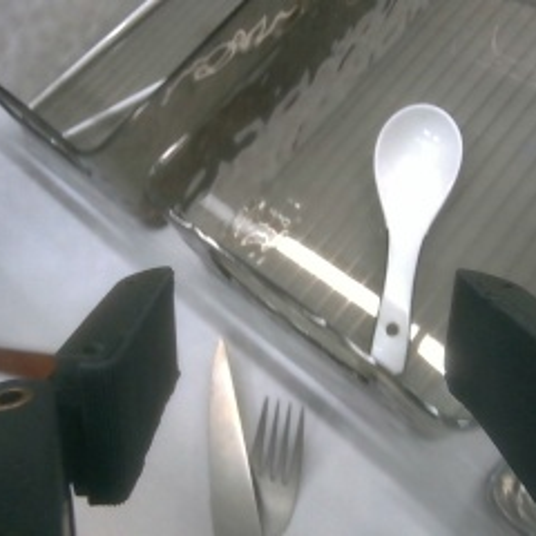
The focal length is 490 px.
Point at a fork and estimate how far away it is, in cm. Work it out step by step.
Location: (275, 456)
Endpoints: (251, 466), (300, 466)
Size in pixels = 300 − 251 = 49 px
Actual size ≈ 2.3 cm
Distance = focal length × actual size ÷ size in pixels = 490 × 2.3 ÷ 49 = 23.0 cm
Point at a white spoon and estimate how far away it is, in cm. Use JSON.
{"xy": [416, 155], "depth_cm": 24.6}
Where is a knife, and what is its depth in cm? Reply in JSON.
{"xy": [237, 514], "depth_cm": 21.3}
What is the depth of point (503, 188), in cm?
25.0
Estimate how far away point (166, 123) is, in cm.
23.2
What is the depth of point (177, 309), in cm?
26.1
